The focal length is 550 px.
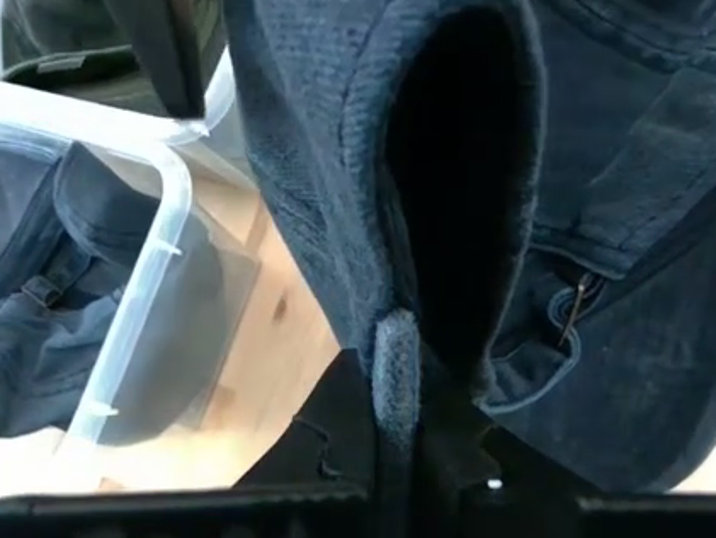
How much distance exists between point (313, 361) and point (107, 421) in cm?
18.2

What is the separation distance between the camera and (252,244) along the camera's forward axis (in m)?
0.450

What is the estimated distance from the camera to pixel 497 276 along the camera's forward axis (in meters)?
0.118

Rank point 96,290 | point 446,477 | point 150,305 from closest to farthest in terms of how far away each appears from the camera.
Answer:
1. point 446,477
2. point 150,305
3. point 96,290

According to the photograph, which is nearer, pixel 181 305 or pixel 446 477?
pixel 446 477

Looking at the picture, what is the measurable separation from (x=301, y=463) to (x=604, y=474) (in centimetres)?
21.3

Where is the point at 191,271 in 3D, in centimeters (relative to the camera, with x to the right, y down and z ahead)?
(-9.5, 0.2, 30.8)

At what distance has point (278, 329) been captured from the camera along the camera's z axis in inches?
17.28

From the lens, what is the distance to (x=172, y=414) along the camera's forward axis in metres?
0.359

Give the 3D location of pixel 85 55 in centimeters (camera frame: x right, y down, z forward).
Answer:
(-18.8, -14.7, 37.4)

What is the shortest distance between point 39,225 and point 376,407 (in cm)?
35.3

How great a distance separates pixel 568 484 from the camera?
0.200 feet

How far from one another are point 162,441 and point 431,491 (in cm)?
40.8

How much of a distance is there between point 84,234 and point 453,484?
0.303m

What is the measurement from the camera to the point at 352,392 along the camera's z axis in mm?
86

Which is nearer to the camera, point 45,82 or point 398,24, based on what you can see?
point 398,24

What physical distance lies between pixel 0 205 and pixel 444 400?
0.396 metres

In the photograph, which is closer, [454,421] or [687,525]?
[687,525]

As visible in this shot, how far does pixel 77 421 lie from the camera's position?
260 millimetres

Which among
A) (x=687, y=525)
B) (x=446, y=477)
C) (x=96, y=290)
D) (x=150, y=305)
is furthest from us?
(x=96, y=290)

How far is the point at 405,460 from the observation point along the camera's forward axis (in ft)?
0.271

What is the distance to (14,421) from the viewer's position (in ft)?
0.973

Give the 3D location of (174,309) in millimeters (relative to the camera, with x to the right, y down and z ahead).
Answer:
(-102, 22, 301)
